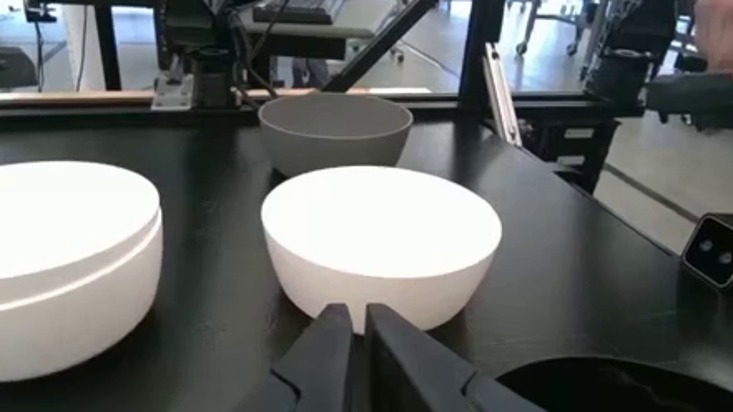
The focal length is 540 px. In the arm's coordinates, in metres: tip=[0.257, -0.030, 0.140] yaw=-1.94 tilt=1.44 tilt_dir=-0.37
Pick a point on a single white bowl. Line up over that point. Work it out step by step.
Single white bowl: pixel (381, 241)
Spot straight below the gripper: below the image
Error right in the image ≈ 0.048 m
Error up in the image ≈ 0.287 m
Image right, in the arm's axes = (cos(yaw), sin(yaw)) = (cos(-1.94), sin(-1.94)) = (-0.361, -0.933)
Image up, in the arm's axes = (-sin(yaw), cos(yaw)) = (0.933, -0.361)
Move = error right × image right + error up × image up = 0.048 × (-0.361, -0.933) + 0.287 × (0.933, -0.361) = (0.250, -0.148) m
Target = tip + move = (0.257, -0.030) + (0.250, -0.148) = (0.507, -0.178) m
Length of the move = √(0.250² + (-0.148)²) = 0.291 m
Lined up before the move (within 0.02 m)? 0.291 ≥ 0.02, so no
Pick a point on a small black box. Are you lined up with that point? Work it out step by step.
Small black box: pixel (727, 250)
Spot straight below the gripper: below the image
Error right in the image ≈ 0.292 m
Error up in the image ≈ 0.249 m
Image right, in the arm's axes = (cos(yaw), sin(yaw)) = (cos(-1.94), sin(-1.94)) = (-0.361, -0.933)
Image up, in the arm's axes = (-sin(yaw), cos(yaw)) = (0.933, -0.361)
Move = error right × image right + error up × image up = 0.292 × (-0.361, -0.933) + 0.249 × (0.933, -0.361) = (0.127, -0.362) m
Target = tip + move = (0.257, -0.030) + (0.127, -0.362) = (0.384, -0.392) m
Length of the move = √(0.127² + (-0.362)²) = 0.384 m
Lined up (within 0.02 m)? 0.384 ≥ 0.02, so no
